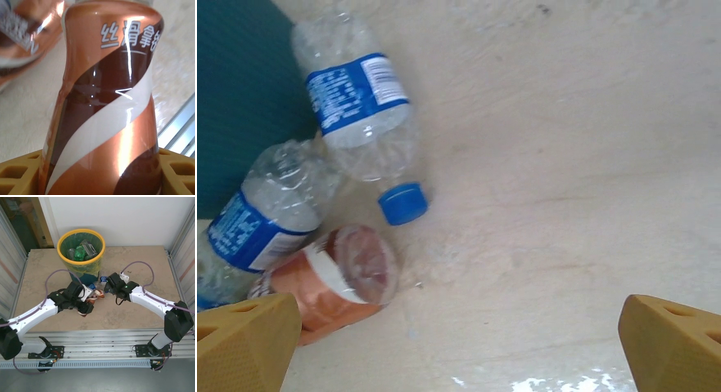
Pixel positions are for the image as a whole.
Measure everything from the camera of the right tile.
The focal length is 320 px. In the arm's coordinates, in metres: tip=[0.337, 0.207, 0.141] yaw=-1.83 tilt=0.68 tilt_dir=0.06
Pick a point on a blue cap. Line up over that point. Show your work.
Blue cap: pixel (401, 202)
Where the gripper would land: (509, 276)
Gap right in the picture ≈ -0.063 m
Gap up in the picture ≈ 0.047 m
Picture right, in the arm's axes = (cos(yaw), sin(yaw)) = (cos(-1.83), sin(-1.83)) = (-0.256, -0.967)
Picture up, in the arm's axes = (-sin(yaw), cos(yaw)) = (0.967, -0.256)
Move = gap right * picture right + gap up * picture up = -0.063 * (-0.256, -0.967) + 0.047 * (0.967, -0.256) = (0.062, 0.049) m
Goal = tip + move = (0.337, 0.207) + (0.062, 0.049) = (0.399, 0.256) m
Distance to move = sqrt(0.062^2 + 0.049^2) = 0.079 m
Lined up already (within 0.02 m)? 0.079 >= 0.02, so no
